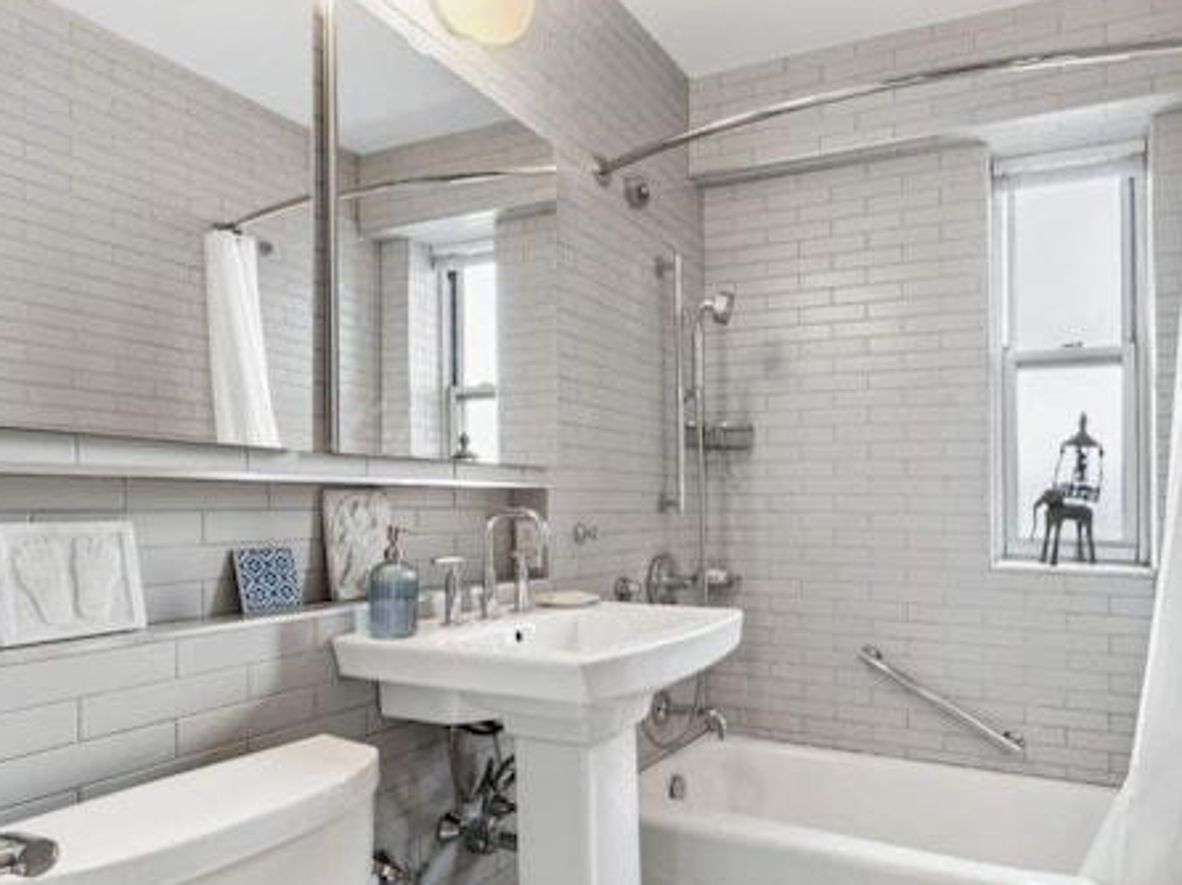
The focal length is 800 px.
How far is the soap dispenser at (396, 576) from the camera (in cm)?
150.2
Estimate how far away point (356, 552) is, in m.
1.630
